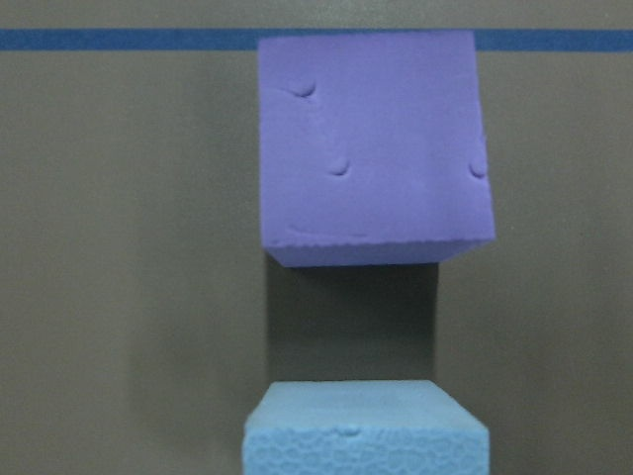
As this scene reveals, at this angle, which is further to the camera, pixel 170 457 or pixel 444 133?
pixel 170 457

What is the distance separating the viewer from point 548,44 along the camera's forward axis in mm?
191

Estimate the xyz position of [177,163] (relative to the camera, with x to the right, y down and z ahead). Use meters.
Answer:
(-0.057, -0.030, 0.187)

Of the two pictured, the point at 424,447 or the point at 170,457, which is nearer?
the point at 424,447

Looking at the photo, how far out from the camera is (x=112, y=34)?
7.75 inches

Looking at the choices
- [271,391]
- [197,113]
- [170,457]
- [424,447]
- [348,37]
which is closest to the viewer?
[424,447]

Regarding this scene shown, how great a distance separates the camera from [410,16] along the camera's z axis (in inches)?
7.68

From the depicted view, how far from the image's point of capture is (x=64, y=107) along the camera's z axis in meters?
0.192

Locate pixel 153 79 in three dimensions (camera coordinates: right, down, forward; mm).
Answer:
(-69, -66, 193)

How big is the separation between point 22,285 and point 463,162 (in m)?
0.172

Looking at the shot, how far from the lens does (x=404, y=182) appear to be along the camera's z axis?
0.400ft

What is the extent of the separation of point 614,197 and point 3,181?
0.248m

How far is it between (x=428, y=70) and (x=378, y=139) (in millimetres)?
24

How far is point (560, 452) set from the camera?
167 mm

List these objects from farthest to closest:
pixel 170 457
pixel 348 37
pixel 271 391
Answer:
pixel 170 457, pixel 271 391, pixel 348 37

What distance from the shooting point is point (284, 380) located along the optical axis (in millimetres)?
173

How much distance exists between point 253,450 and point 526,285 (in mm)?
122

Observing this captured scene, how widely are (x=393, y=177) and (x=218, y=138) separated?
0.093 metres

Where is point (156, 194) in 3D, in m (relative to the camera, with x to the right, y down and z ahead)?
(-0.065, -0.017, 0.185)

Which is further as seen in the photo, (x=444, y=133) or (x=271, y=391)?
(x=271, y=391)

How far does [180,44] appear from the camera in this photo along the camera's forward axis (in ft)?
0.641

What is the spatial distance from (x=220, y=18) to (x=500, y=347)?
0.584ft

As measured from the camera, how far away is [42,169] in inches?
7.42
